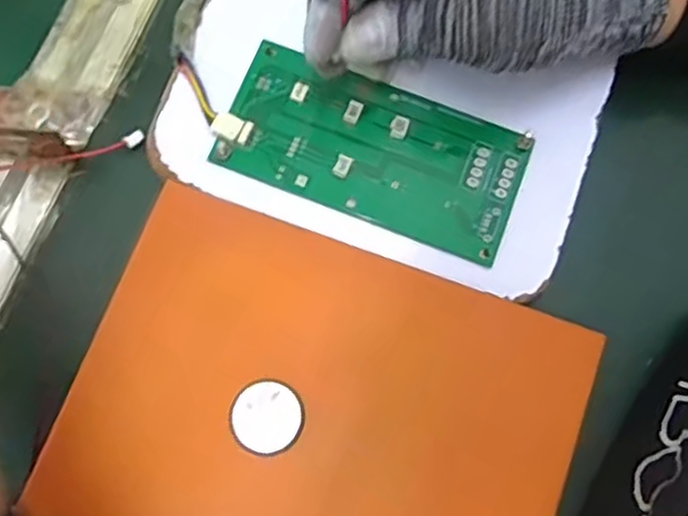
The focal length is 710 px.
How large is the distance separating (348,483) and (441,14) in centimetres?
19.2

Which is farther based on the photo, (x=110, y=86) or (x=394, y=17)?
(x=110, y=86)

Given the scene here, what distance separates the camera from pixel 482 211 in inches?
12.46

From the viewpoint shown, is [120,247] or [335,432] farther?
[120,247]

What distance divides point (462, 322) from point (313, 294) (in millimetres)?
64

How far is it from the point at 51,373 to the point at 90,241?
10.0 cm

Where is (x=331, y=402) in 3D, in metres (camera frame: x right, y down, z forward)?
(-0.005, 0.060, 0.293)

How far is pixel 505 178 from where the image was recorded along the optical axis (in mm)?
321

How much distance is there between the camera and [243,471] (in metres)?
0.28

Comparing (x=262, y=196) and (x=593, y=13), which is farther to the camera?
(x=262, y=196)

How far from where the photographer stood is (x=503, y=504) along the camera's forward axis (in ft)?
0.94

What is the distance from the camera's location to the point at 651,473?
0.898 feet

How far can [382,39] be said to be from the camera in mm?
284

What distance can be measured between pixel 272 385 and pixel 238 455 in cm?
3.1

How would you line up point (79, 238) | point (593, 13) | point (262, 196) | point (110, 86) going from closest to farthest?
point (593, 13)
point (262, 196)
point (110, 86)
point (79, 238)

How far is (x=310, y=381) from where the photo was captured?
0.29 metres

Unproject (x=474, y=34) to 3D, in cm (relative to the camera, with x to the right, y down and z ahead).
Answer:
(5.0, -8.5, 27.2)

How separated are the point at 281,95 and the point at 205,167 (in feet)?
0.16

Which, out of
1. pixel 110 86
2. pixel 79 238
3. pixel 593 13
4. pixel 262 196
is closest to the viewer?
pixel 593 13

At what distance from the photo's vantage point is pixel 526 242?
1.077ft

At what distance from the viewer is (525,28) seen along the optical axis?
0.27 meters

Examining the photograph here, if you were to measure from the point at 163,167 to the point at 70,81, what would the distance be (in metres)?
0.07

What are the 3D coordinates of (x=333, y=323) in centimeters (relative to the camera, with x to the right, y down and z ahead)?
(-0.4, 2.8, 29.9)
